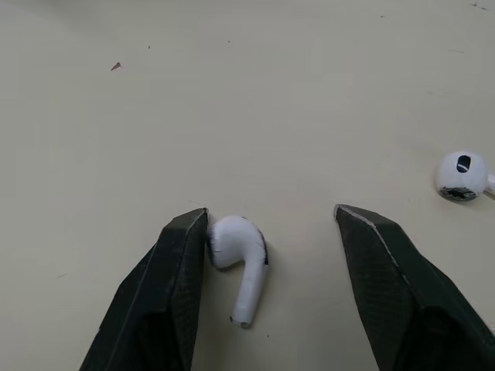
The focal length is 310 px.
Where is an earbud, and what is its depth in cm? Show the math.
Location: (462, 177)
Endpoints: (465, 151), (465, 200)
Apparent span = 200 - 151 = 49 px
Physical span ≈ 1.7 cm
Depth = focal length × physical span / apparent span = 310 × 1.7 / 49 = 10.8 cm
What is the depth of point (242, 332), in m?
0.085
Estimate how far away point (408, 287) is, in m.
0.061
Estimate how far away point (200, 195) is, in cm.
10.6
